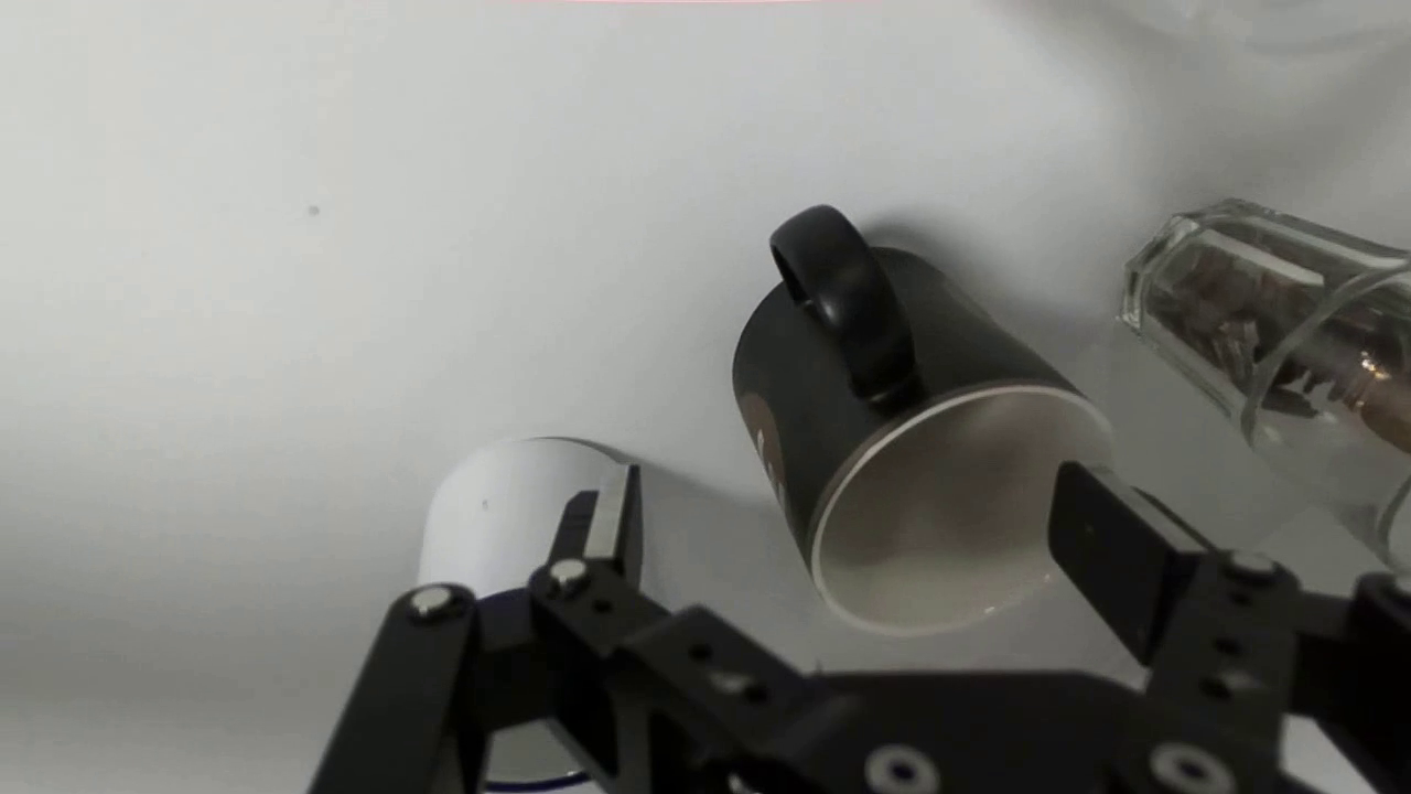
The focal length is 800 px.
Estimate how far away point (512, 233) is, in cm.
23.5
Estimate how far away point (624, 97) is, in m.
0.221
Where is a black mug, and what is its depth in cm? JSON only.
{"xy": [871, 430], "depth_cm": 19.3}
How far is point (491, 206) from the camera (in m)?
0.229
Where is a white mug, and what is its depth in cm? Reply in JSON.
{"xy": [496, 518], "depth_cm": 24.7}
